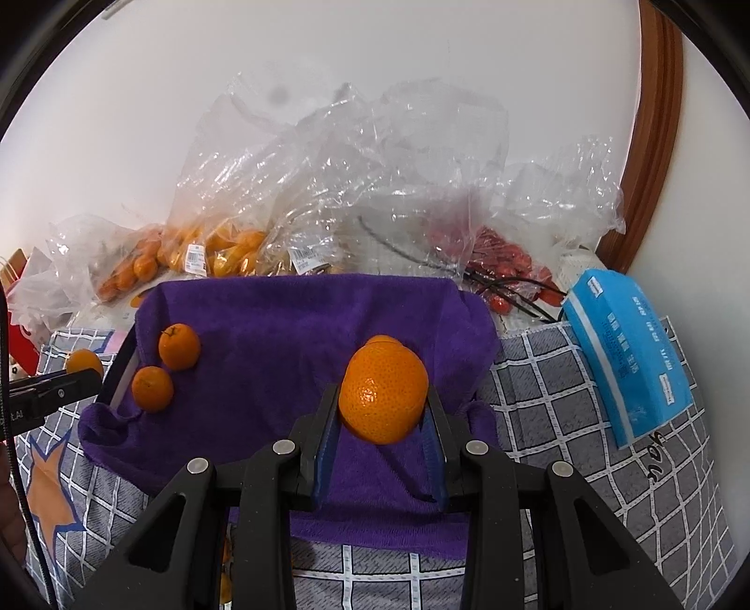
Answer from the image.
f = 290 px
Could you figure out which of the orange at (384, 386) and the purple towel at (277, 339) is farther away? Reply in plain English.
the purple towel

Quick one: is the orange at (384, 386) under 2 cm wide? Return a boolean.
false

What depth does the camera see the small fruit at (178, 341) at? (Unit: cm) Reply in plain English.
Maybe 20.6 cm.

